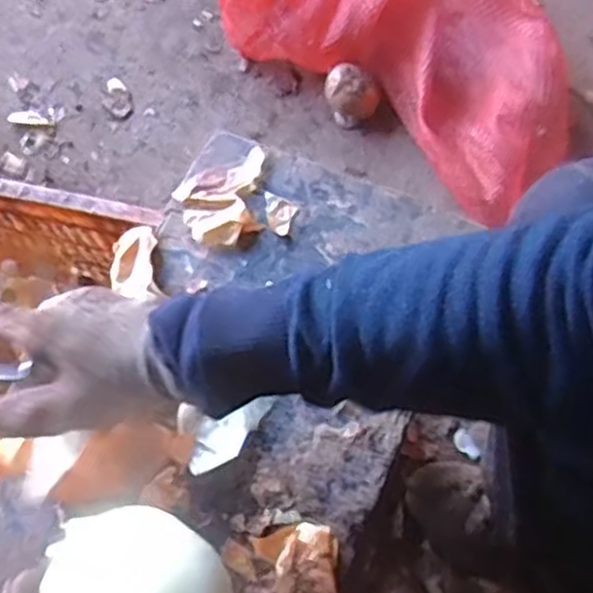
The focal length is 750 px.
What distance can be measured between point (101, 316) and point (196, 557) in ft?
0.465

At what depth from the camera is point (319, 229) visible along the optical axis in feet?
1.994

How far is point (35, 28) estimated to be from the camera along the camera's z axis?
1117mm

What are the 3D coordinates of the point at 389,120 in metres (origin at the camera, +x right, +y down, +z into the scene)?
(0.127, -0.240, 1.010)

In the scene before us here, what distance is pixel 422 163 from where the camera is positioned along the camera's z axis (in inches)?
37.64

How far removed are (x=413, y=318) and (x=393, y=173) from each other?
0.608 m

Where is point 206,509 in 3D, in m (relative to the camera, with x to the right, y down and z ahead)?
(-0.061, 0.146, 0.526)

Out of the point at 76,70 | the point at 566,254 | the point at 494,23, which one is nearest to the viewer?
the point at 566,254

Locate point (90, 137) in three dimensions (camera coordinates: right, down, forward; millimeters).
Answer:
(-284, -219, 1037)

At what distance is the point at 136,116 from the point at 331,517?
711 millimetres

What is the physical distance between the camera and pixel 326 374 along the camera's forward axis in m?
0.388

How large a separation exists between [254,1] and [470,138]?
33.4 centimetres

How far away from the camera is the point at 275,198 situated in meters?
0.619

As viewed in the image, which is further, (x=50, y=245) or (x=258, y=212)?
(x=50, y=245)

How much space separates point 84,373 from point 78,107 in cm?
73.1

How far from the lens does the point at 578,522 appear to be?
67.0cm

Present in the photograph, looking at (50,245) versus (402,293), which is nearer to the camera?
(402,293)

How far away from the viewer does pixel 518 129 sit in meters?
0.913

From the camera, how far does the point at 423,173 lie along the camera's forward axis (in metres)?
0.949

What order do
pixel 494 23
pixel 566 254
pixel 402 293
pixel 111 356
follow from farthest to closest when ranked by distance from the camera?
pixel 494 23 > pixel 111 356 > pixel 402 293 > pixel 566 254

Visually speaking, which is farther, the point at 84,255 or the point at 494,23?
the point at 494,23

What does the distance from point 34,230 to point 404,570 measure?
0.504 m

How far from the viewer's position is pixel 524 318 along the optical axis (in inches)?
13.05
